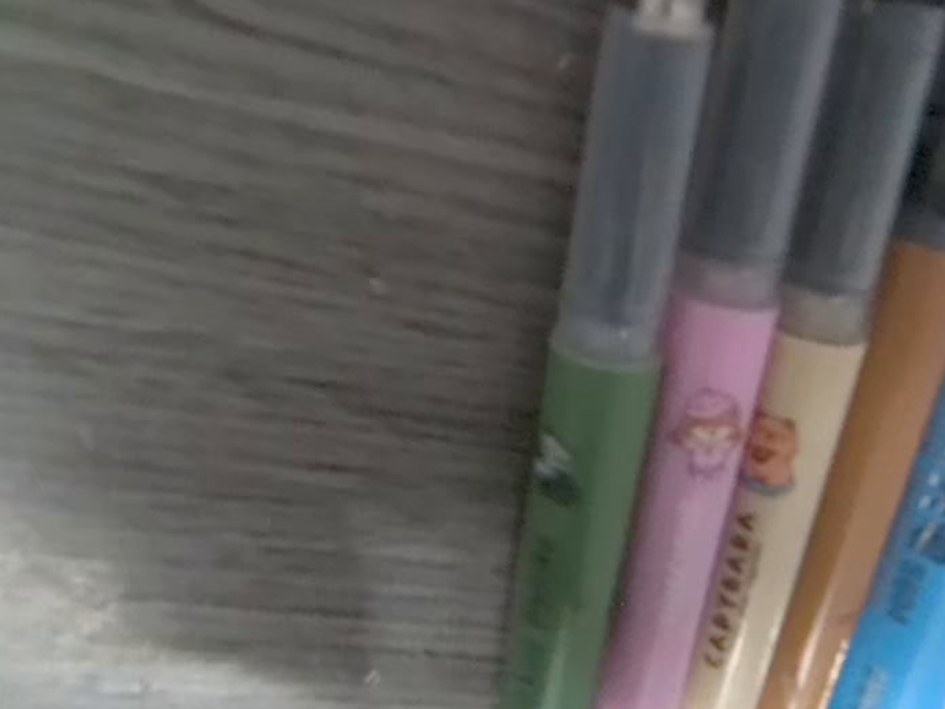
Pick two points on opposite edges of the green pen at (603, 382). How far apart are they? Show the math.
Physical span ~ 1.2 cm
Edges: (546, 373), (656, 391)
Span in the image = sqrt((656 - 546)**2 + (391 - 373)**2) = 111 px
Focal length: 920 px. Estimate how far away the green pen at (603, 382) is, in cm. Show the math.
Distance from the camera = focal length * physical span / span in the image = 920 * 1.2 / 111 = 9.9 cm
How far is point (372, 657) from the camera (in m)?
0.109
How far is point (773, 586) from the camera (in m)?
0.108
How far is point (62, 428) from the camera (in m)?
0.089
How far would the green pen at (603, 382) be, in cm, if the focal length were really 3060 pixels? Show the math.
Distance from the camera = focal length * physical span / span in the image = 3060 * 1.2 / 111 = 33.1 cm
